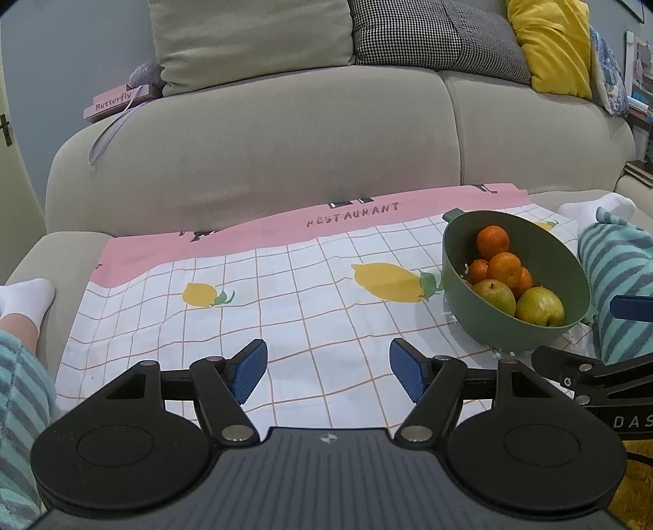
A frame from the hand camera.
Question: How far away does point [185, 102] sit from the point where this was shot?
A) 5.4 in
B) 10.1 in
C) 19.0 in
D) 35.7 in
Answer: C) 19.0 in

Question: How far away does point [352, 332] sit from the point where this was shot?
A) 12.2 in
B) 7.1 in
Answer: A) 12.2 in

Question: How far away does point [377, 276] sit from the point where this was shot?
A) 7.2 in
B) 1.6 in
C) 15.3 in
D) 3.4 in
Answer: C) 15.3 in

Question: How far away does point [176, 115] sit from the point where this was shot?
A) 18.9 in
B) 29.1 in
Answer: A) 18.9 in

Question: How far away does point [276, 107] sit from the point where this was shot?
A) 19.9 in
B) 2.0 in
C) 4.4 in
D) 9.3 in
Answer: A) 19.9 in

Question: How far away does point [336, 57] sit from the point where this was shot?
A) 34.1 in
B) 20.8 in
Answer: B) 20.8 in

